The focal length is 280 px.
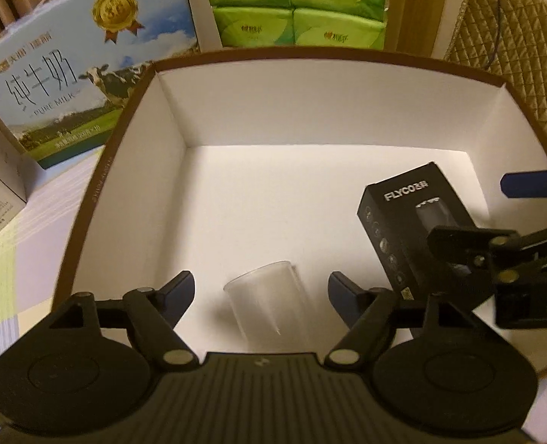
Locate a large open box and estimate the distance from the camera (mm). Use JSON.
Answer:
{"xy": [231, 103], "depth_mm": 244}

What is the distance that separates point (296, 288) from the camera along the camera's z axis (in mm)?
219

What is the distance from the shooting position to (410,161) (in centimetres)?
27.8

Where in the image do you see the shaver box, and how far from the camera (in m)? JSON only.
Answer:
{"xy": [402, 221], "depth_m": 0.199}

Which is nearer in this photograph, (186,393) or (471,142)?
(186,393)

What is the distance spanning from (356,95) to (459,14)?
1.963 ft

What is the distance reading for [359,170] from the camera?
275mm

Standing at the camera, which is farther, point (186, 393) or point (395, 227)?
point (395, 227)

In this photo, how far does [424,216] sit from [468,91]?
5.46 inches

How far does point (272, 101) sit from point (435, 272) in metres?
0.20

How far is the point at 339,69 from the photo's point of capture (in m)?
0.21

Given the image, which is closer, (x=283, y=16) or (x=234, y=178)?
(x=234, y=178)

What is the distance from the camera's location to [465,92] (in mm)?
204

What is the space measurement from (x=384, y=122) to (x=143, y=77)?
22.7 cm

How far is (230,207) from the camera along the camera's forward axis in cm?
26.3

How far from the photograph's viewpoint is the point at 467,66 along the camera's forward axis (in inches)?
7.20

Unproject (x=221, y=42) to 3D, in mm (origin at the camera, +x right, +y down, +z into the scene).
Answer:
(-85, -299, 400)

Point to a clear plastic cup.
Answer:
[266,304]

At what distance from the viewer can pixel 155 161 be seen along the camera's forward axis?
0.737 feet

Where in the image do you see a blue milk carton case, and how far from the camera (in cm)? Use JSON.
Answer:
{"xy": [72, 73], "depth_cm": 21.6}

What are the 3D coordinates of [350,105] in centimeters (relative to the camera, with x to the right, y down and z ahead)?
(7.3, -10.7, 24.1)
